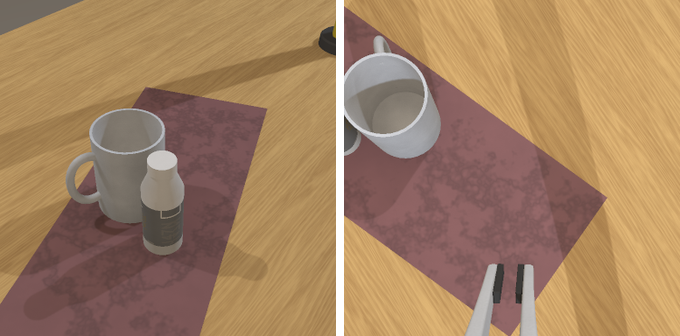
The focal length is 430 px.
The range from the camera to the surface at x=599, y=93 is fifty-five centimetres.
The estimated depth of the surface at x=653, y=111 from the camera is fifty-five centimetres.
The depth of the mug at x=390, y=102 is fifty-three centimetres.
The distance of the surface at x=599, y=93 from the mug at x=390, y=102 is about twenty-six centimetres.
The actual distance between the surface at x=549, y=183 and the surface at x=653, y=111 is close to sixteen centimetres.
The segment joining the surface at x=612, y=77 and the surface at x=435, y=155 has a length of twenty-four centimetres.
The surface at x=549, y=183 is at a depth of fifty-three centimetres.
